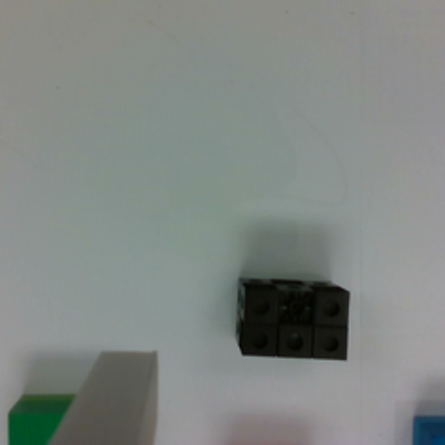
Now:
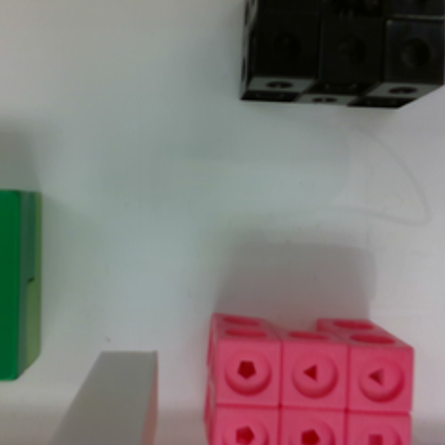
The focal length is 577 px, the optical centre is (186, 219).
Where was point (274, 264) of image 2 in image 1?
[258, 436]
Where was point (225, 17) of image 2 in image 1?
[228, 291]
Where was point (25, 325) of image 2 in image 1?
out of view
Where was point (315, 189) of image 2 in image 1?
[282, 391]
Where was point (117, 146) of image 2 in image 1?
[166, 367]
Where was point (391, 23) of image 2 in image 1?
[317, 328]
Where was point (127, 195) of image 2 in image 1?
[172, 395]
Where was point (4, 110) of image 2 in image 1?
[100, 347]
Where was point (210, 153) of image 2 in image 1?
[220, 370]
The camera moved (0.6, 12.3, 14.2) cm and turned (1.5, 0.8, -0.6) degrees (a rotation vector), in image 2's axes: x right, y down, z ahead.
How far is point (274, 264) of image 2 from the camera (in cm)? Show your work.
Same point in image 1: (258, 436)
Lens distortion: small
Without the rotation = (258, 436) rotated by (-1.5, -0.8, 0.6) degrees = (248, 454)
Shift in y = 454 − 264 = 190 px
Pixels from centre = 454 − 219 = 235 px
Depth = (focal length × move down − pixels from centre × move ahead) / shift = (577 × 12.3 − 235 × 14.2) / 190 = (7097.1 − 3337) / 190 = 3760.1 / 190 = 19.8 cm
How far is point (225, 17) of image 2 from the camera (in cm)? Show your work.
Same point in image 1: (228, 291)
Lens distortion: small
Without the rotation = (228, 291) rotated by (-1.5, -0.8, 0.6) degrees = (219, 307)
Shift in y = 307 − 17 = 290 px
Pixels from centre = 307 − 219 = 88 px
Depth = (focal length × move down − pixels from centre × move ahead) / shift = (577 × 12.3 − 88 × 14.2) / 290 = (7097.1 − 1249.6) / 290 = 5847.5 / 290 = 20.2 cm
